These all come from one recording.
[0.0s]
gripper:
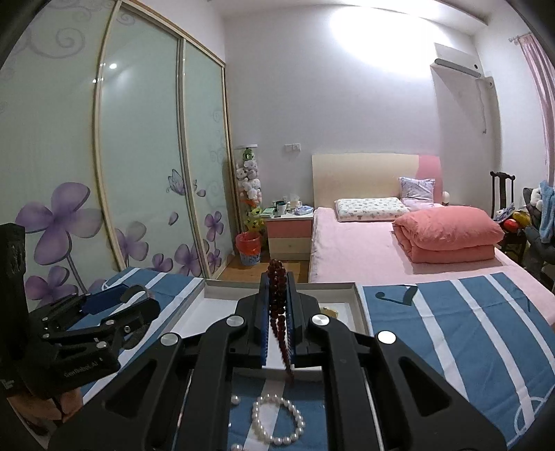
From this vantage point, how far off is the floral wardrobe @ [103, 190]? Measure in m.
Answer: Roughly 0.75 m.
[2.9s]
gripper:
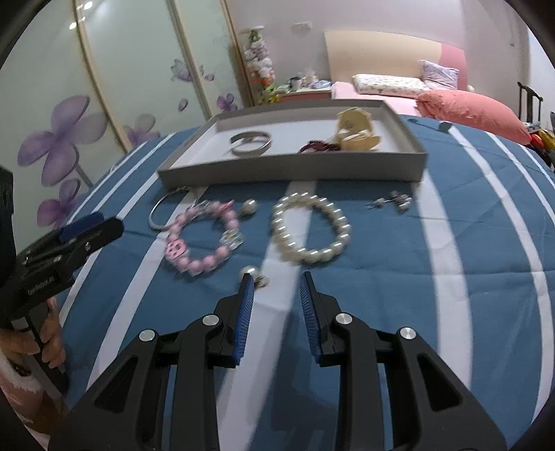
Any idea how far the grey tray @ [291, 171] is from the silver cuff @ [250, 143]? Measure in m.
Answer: Roughly 0.14 m.
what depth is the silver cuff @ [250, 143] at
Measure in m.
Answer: Roughly 0.31 m.
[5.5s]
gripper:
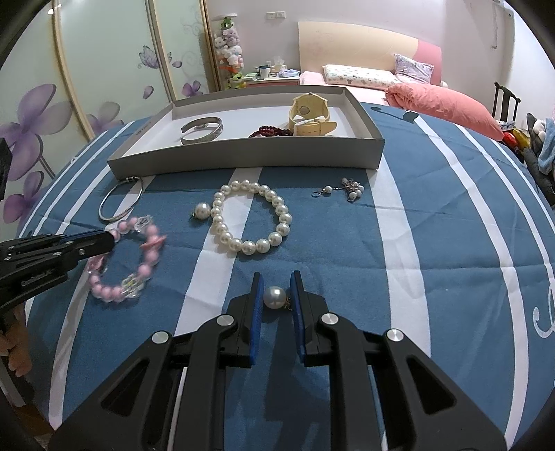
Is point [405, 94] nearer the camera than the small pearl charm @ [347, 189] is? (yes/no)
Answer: No.
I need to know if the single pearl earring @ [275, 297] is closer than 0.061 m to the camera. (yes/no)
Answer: No.
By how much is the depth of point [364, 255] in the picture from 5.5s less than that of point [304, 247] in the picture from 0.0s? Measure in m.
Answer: 1.91 m.
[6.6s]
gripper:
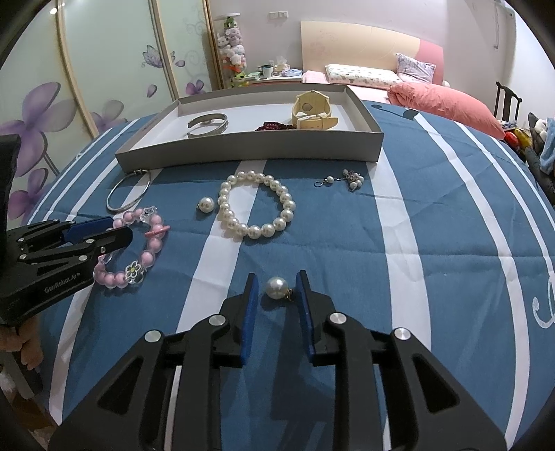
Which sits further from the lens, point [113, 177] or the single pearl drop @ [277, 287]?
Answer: Point [113, 177].
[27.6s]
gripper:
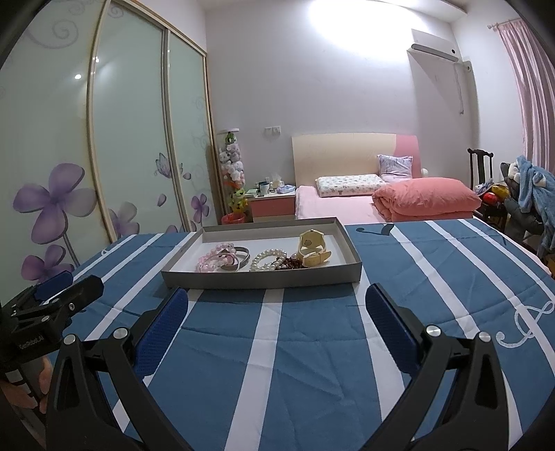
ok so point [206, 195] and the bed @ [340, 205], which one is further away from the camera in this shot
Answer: Point [206, 195].
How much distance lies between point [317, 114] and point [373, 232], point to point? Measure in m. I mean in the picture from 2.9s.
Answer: Roughly 0.27 m.
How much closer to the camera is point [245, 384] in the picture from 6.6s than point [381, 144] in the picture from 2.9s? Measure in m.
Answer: 0.16 m.
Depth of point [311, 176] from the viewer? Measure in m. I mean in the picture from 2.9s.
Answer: Roughly 0.21 m.
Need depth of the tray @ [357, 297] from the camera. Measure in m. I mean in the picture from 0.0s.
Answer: Roughly 0.36 m.
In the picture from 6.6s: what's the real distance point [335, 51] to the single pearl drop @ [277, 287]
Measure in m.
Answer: Roughly 2.18 m.
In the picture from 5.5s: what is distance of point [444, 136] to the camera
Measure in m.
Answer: Roughly 0.25 m.
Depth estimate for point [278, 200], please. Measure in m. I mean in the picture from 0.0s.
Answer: Roughly 2.30 m.
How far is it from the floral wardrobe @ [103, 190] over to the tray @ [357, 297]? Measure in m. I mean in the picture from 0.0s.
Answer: Roughly 1.08 m.
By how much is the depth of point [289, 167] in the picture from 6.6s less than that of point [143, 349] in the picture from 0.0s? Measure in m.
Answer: 0.08 m.
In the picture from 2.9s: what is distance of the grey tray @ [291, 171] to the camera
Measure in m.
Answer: Roughly 0.21 m.
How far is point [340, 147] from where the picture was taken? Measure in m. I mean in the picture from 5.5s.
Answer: Roughly 0.18 m.
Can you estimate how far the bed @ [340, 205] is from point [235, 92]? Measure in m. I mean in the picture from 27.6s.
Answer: Roughly 1.70 m.
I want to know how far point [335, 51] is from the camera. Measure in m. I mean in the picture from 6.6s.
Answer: Roughly 1.44 m.
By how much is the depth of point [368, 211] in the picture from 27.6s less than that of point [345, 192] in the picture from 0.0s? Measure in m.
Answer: 0.63 m.
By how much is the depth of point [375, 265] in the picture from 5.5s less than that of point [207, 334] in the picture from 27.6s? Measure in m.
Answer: 0.10 m.
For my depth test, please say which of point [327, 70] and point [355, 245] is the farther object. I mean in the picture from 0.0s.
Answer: Point [327, 70].
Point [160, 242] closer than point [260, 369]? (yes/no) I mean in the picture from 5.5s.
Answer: No.
